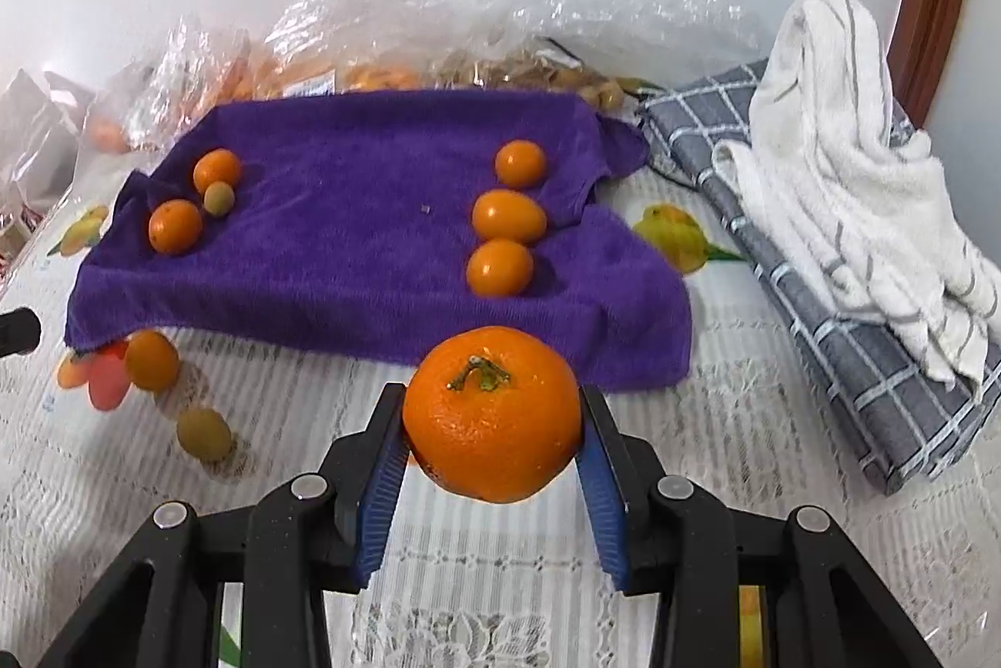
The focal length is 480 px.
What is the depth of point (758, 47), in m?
0.328
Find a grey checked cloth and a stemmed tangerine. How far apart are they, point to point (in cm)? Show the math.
Grey checked cloth: pixel (890, 392), depth ≈ 17.0 cm
Stemmed tangerine: pixel (492, 413), depth ≈ 9.3 cm
Offset in the image plane ≈ 20.2 cm
Depth offset = 17.0 - 9.3 = 7.7 cm
Distance = √(offset in the image plane² + depth offset²) = √(20.2² + 7.7²) = 21.6 cm
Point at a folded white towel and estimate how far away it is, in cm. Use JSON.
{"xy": [859, 183], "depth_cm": 20.2}
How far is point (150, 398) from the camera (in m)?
0.212
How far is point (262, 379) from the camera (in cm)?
22.3
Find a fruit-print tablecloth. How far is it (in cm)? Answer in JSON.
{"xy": [751, 478], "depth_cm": 18.0}
